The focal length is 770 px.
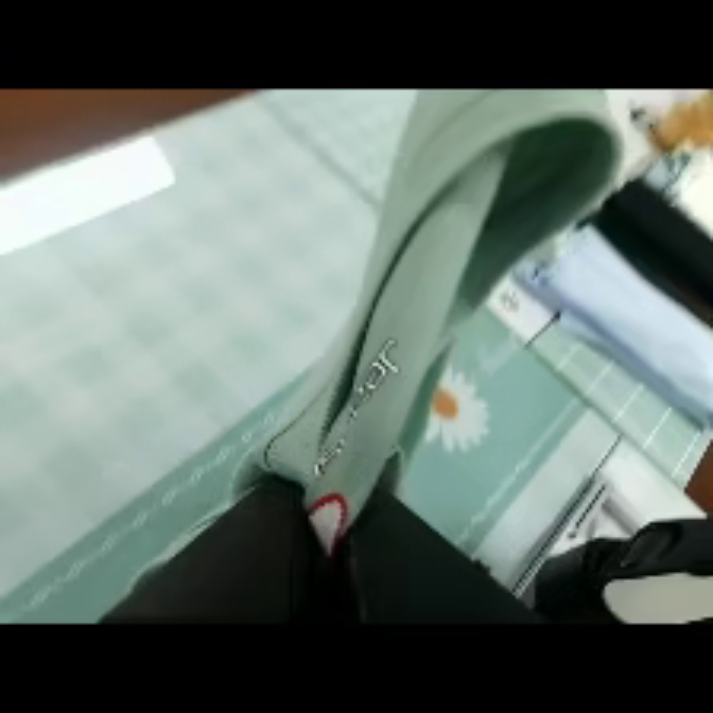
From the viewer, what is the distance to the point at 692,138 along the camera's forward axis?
1.470 meters

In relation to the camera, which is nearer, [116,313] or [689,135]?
[116,313]

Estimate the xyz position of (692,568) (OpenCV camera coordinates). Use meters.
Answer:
(0.291, 0.162, 0.619)

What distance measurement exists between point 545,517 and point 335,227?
437 millimetres

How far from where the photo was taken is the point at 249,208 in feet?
3.083

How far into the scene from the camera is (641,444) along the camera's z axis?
0.976 metres

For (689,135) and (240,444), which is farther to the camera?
(689,135)

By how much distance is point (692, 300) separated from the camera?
1.190 m

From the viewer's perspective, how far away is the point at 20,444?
2.206ft

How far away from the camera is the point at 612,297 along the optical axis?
1109mm

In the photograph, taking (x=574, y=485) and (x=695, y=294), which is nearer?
(x=574, y=485)

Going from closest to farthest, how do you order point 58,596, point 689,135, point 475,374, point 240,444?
point 58,596 → point 240,444 → point 475,374 → point 689,135

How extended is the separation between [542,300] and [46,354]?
653 millimetres

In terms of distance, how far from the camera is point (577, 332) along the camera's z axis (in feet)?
3.434

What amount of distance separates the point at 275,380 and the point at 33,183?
34.4 centimetres

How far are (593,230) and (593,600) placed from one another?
0.665m

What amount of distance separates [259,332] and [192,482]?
0.653 feet

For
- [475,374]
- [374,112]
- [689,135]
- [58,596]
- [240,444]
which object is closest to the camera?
[58,596]

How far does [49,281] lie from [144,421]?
0.601 ft

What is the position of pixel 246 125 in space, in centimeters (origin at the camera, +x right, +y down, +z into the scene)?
(-11.4, -32.5, 101.9)

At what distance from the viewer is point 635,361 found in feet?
3.479

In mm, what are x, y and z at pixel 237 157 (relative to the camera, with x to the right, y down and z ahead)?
(-122, -271, 980)

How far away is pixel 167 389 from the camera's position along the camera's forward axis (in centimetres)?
75.9
